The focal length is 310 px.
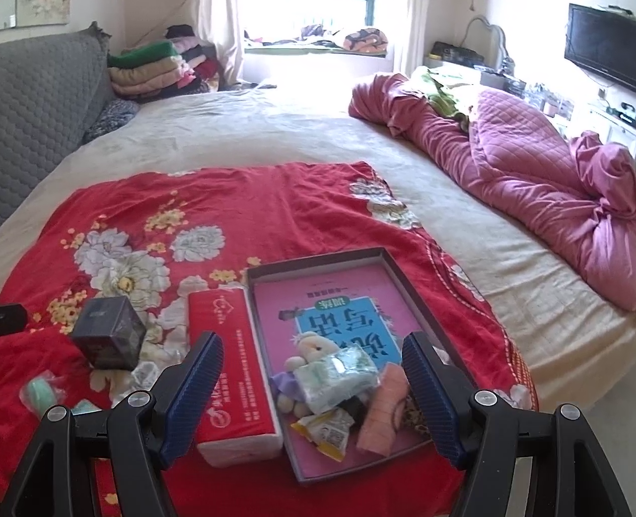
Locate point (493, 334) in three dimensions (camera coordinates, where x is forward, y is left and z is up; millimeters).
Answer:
(393, -255, -111)

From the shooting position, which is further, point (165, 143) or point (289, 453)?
point (165, 143)

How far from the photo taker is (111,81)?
4.523ft

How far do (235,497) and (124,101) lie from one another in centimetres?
190.4

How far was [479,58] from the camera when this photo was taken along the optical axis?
250.7 cm

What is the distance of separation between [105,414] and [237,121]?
49.92 inches

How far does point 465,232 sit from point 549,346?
1.001 feet

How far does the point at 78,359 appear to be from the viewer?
33.3cm

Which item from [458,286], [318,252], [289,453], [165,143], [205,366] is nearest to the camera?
[205,366]

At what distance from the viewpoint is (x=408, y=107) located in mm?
968

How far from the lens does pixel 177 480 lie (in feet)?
0.769

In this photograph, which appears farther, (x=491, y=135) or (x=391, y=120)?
(x=391, y=120)

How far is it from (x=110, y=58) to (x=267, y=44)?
5.551 ft

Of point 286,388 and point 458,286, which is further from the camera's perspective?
point 458,286

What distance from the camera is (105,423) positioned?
63 mm

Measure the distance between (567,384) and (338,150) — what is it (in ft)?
2.765

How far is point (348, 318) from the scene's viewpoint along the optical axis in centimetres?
42.5

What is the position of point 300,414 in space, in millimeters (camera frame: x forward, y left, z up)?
(299, 18, -164)

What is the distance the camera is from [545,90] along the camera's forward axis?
1.712 m

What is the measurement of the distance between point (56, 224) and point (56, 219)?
1.7 centimetres

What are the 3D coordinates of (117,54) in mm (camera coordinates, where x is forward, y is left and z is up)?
(1497, 1421, 1439)

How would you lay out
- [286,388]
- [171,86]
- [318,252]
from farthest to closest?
[171,86] → [318,252] → [286,388]

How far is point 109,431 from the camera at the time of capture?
0.192ft
